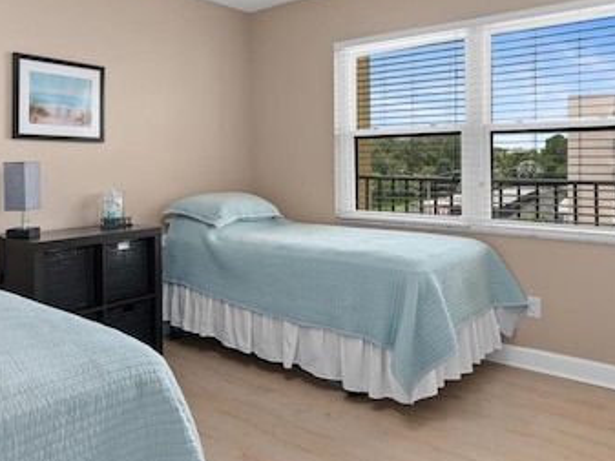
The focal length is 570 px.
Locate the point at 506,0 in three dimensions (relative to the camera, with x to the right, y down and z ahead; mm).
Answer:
(1161, -1367, 3413)

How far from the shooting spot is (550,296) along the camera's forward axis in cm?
344

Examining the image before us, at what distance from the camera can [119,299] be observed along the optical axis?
319 cm

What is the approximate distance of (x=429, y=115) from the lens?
151 inches

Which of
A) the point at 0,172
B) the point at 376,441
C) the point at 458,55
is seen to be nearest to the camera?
the point at 376,441

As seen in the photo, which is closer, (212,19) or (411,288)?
(411,288)

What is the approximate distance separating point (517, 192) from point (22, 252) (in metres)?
2.86

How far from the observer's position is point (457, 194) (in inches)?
149

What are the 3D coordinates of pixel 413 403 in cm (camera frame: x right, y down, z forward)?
(49, 83, 288)

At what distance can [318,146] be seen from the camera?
4316 mm

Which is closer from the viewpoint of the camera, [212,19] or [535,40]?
[535,40]

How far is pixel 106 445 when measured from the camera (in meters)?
1.22

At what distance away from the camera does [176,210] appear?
12.6 ft

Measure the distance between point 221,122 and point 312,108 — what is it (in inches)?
29.0

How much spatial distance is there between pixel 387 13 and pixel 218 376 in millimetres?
2617

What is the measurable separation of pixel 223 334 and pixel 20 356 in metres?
2.26

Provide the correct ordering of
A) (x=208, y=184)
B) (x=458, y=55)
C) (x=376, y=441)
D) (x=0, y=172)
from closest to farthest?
(x=376, y=441) < (x=0, y=172) < (x=458, y=55) < (x=208, y=184)

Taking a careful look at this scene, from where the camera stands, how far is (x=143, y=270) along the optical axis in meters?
3.34

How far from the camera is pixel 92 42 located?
11.2ft

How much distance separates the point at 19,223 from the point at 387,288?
2.11 metres

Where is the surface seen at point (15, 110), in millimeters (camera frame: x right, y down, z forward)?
(-1675, -690, 3032)

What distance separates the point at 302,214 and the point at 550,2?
2.17m

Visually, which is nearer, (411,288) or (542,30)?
(411,288)
